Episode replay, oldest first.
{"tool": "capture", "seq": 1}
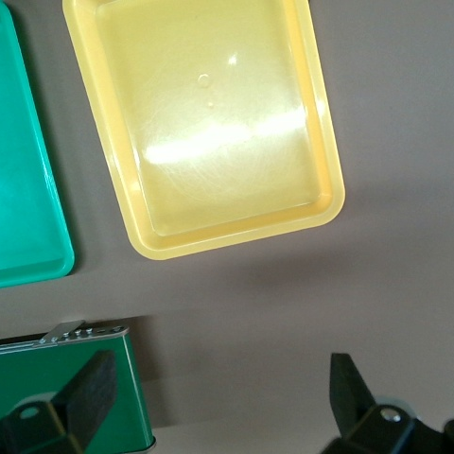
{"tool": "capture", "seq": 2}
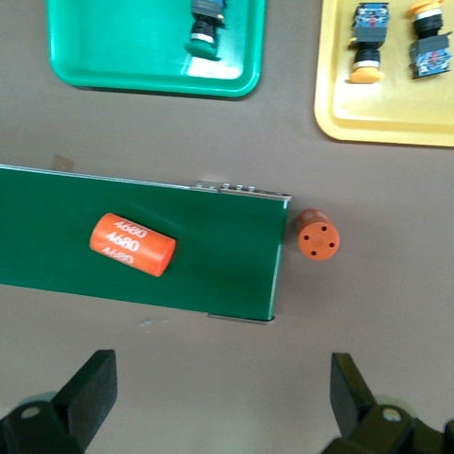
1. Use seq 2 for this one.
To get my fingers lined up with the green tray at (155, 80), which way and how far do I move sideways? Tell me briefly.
About 10.2 centimeters left.
